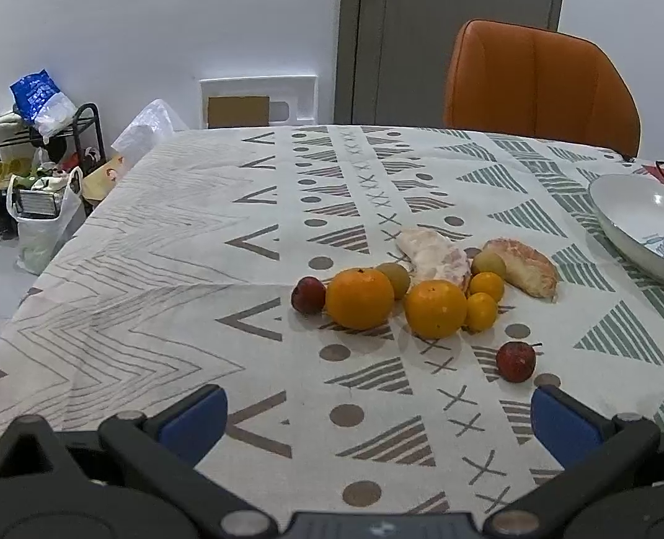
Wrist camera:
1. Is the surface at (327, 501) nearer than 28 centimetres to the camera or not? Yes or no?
Yes
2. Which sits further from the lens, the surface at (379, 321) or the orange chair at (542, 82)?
orange chair at (542, 82)
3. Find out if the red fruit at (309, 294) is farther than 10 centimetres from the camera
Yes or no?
Yes
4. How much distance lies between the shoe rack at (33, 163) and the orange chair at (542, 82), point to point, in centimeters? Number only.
184.6
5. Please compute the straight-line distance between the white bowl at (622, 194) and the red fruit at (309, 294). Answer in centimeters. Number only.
36.9
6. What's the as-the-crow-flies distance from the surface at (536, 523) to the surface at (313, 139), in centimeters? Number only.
54.8
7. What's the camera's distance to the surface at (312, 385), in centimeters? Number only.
25.4
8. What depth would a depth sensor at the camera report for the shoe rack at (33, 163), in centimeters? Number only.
159.3
